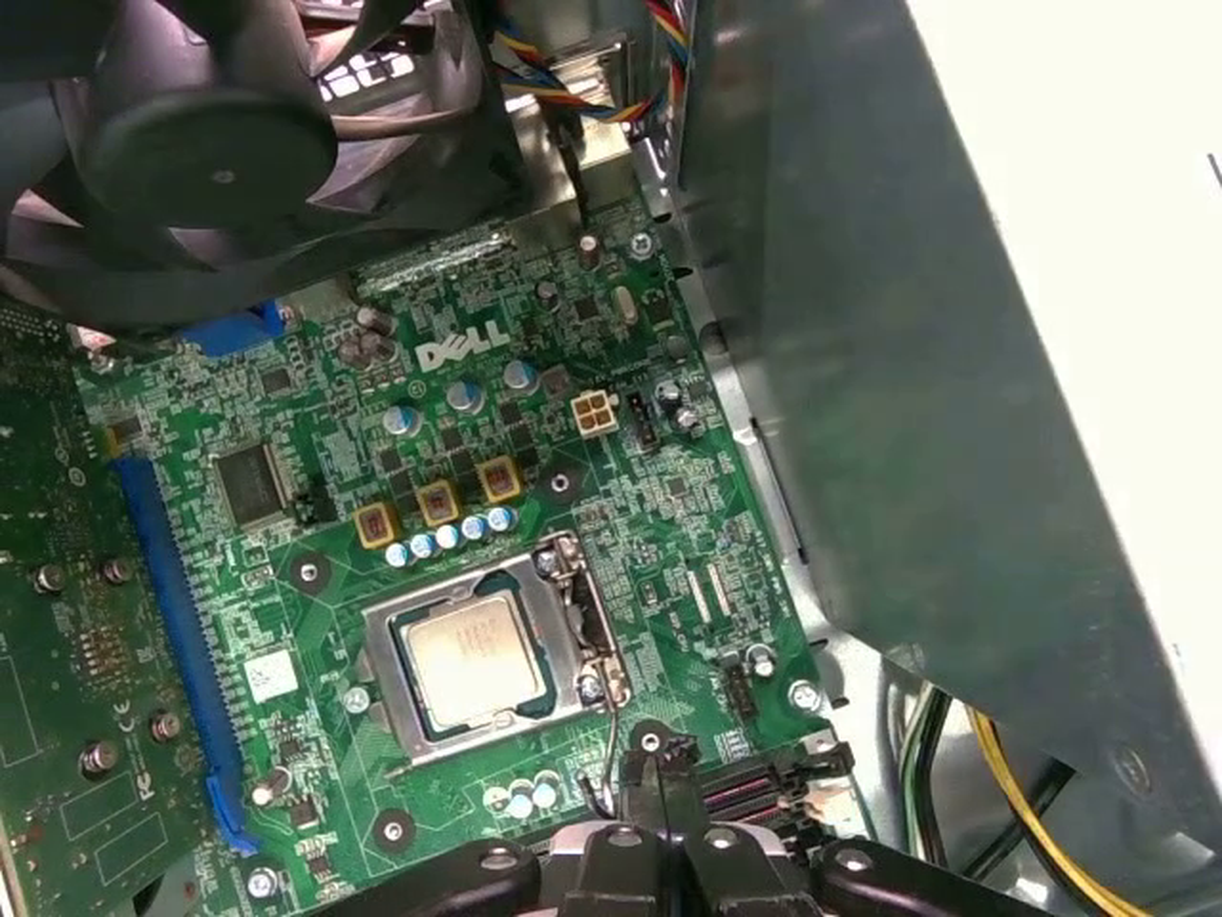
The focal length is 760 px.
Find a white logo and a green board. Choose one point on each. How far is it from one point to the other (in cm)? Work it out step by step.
White logo: at (434, 354), depth: about 21.5 cm
Green board: at (663, 516), depth: about 21.0 cm
Offset across the image: about 7.9 cm
Depth offset = 21.5 - 21.0 = 0.5 cm
Straight-line distance = sqrt(offset across the image^2 + depth offset^2) = sqrt(7.9^2 + 0.5^2) = 7.9 cm
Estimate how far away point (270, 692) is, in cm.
21.1
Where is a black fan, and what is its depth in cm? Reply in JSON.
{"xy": [184, 182], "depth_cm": 11.7}
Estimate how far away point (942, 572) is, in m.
0.114
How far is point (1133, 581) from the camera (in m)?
0.068
